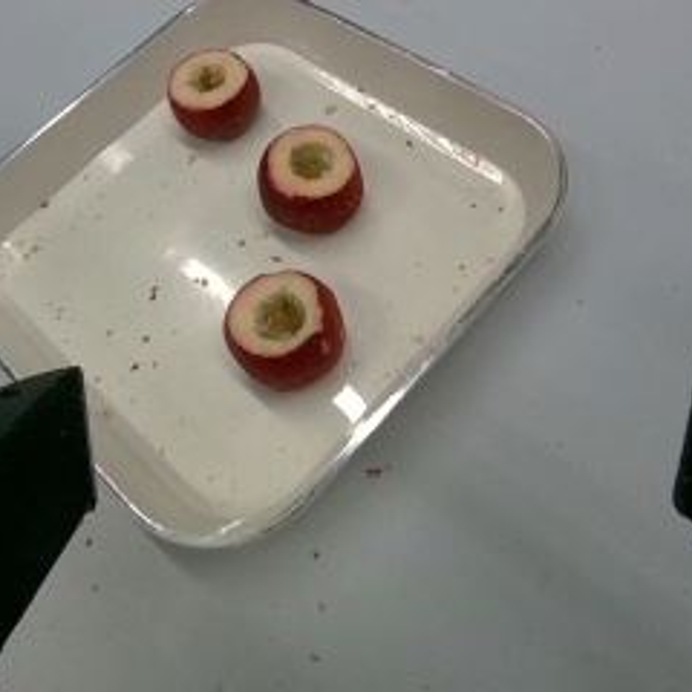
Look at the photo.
Input: If you push the tray at <102, 240> toward the centre of the photo, on which side of it are you, left or right?
Output: left
Input: If the tray at <102, 240> were pushed a little toward the right edge of the frame, would it get farther from the centre?
Output: no
